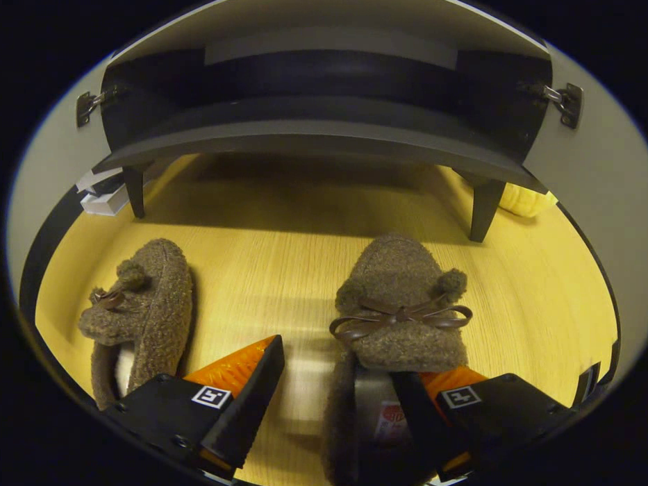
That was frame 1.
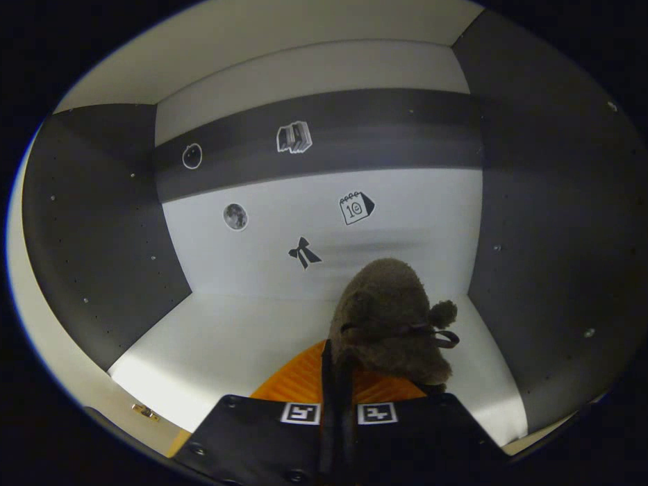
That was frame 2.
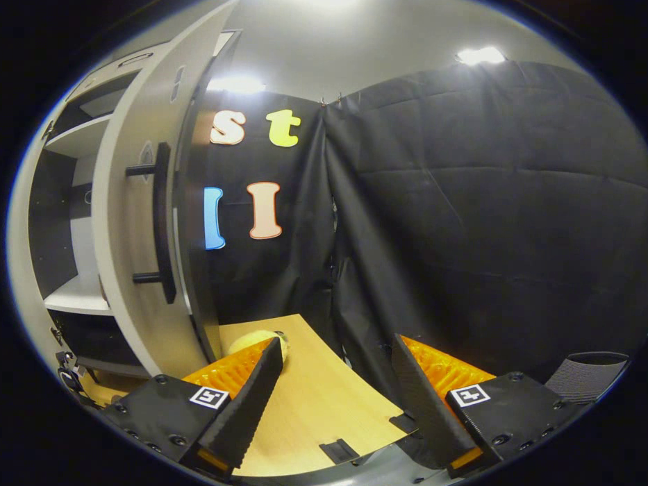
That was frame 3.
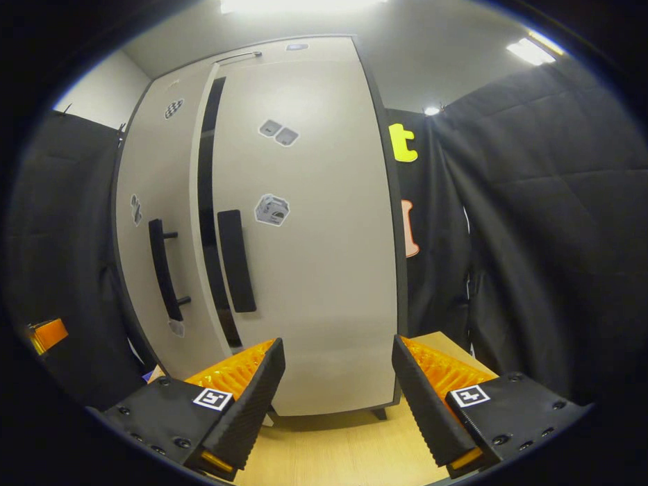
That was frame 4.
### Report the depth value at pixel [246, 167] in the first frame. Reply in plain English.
Roughly 33.2cm from the viewpoint.

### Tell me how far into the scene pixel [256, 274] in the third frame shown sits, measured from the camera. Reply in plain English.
About 101.7cm.

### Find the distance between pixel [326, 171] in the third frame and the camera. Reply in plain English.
Depth: 110.6cm.

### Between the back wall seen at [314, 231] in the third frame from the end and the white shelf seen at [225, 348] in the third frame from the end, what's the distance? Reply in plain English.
Roughly 20.6cm.

